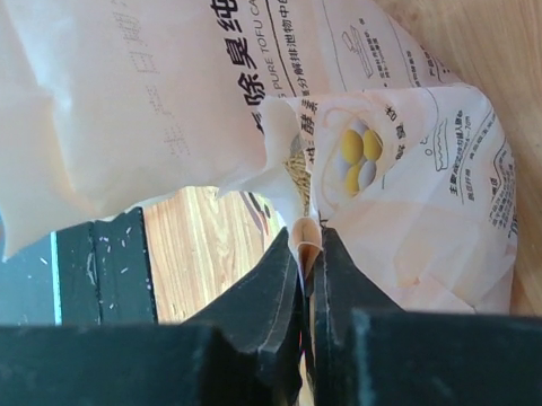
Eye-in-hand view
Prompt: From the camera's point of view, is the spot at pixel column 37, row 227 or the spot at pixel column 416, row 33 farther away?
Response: spot at pixel column 416, row 33

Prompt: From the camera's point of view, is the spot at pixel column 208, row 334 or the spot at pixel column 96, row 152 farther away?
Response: spot at pixel column 96, row 152

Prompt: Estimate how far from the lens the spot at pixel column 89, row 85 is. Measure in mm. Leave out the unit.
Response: 111

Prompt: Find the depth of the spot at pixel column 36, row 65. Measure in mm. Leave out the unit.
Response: 109

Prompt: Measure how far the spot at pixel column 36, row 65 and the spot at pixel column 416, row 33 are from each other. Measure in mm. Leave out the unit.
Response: 270

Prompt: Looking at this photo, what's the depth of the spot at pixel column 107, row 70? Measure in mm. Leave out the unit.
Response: 113

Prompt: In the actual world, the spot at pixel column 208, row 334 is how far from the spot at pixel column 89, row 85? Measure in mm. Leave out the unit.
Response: 91

